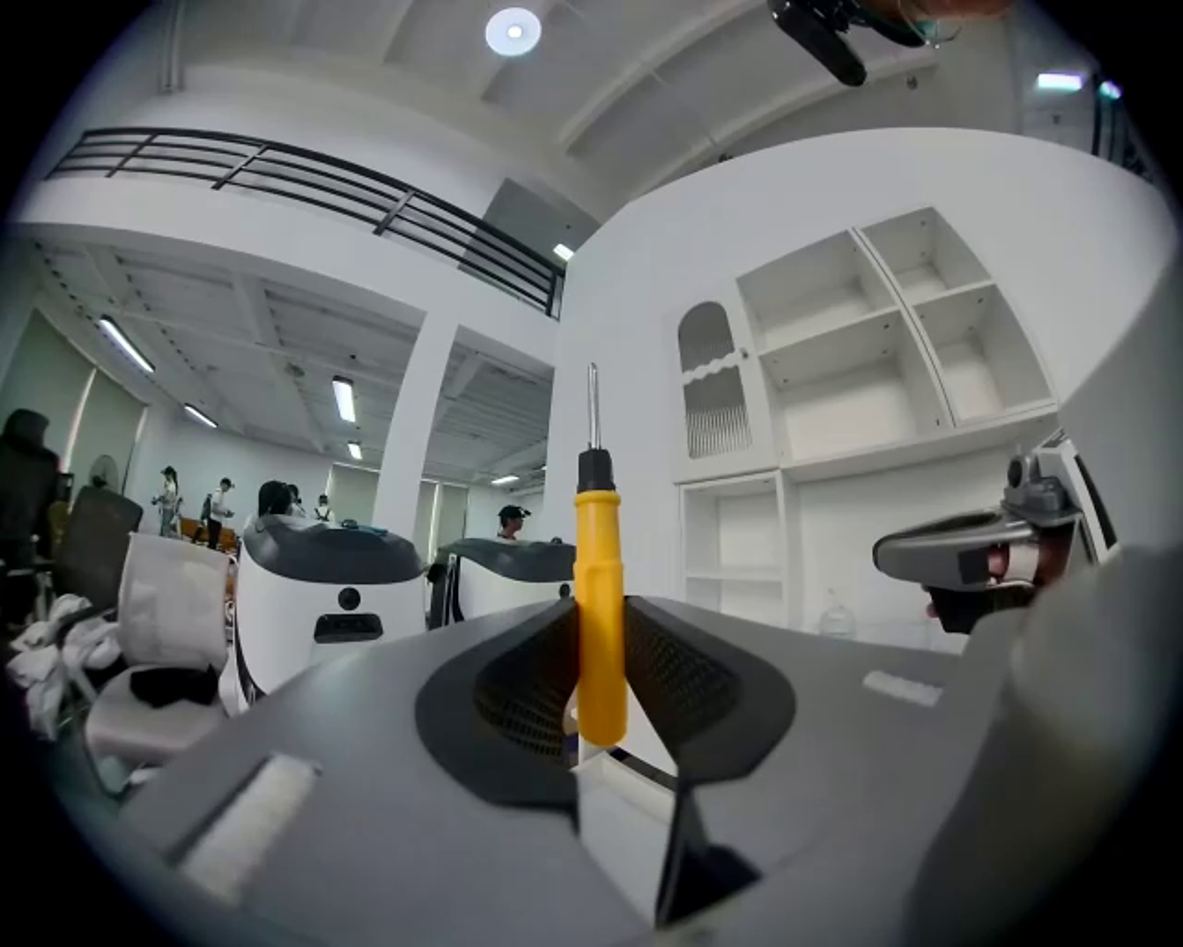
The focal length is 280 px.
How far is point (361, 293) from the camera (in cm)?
113.4
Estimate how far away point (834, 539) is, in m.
0.62
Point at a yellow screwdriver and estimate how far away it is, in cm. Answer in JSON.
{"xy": [596, 557], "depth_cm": 10.7}
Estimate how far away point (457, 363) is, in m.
2.19
